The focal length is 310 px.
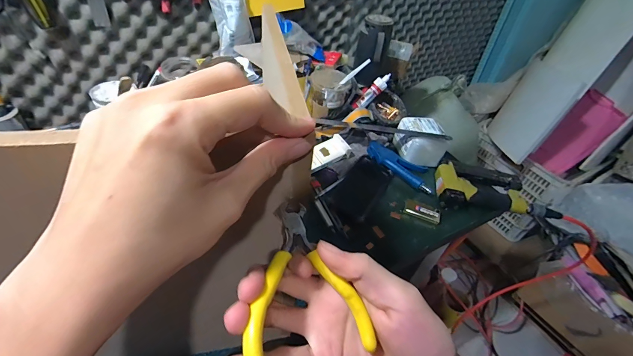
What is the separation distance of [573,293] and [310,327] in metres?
1.151

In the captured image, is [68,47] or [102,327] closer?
[102,327]

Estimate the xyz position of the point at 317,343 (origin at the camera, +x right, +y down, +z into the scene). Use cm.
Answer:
(0.1, 10.0, 18.5)

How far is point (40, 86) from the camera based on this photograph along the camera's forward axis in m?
0.614

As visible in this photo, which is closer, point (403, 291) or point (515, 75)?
point (403, 291)

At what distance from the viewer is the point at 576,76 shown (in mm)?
1030

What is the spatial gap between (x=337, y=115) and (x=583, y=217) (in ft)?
3.623

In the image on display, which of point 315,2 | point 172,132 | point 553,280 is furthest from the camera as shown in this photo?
point 553,280

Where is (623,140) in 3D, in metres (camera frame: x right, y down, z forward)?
(1.163, -0.143, 1.161)

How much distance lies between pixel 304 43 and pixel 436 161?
41.2cm

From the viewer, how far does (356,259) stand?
0.185m

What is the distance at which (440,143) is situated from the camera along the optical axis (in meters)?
0.664

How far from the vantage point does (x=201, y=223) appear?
0.138m

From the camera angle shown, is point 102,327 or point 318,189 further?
point 318,189

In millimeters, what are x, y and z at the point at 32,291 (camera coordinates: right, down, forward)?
(-114, 45, 123)

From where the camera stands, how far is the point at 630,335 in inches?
35.19

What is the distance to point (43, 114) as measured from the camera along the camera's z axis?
64.3cm

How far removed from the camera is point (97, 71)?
0.641 meters

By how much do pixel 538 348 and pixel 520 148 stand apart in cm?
82.0

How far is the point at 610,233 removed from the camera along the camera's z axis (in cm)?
112.1

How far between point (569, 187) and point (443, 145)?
0.859 m

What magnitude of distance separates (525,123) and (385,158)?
98.2 centimetres

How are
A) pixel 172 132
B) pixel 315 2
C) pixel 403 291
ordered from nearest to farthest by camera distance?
pixel 172 132, pixel 403 291, pixel 315 2
